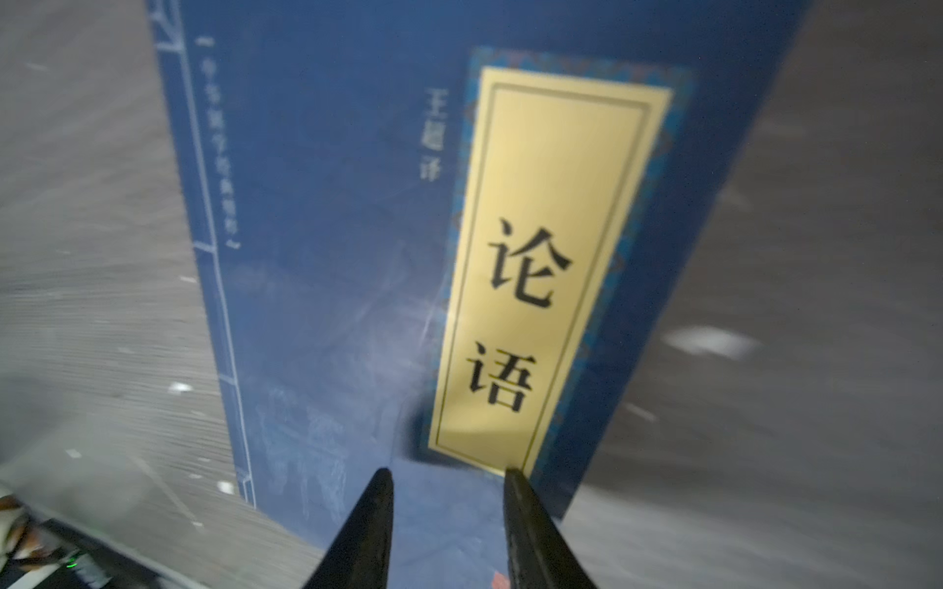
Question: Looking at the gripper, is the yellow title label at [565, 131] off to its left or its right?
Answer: Right.

